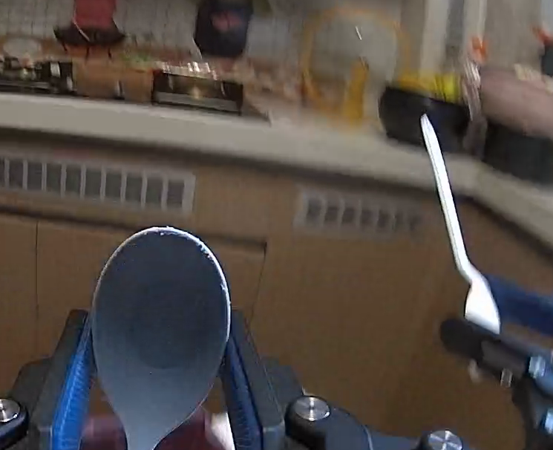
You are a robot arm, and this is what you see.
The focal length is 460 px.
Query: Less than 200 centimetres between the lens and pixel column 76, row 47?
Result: yes
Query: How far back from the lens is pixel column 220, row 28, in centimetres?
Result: 123.5 centimetres
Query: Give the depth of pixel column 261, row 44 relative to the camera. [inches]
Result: 50.1 inches
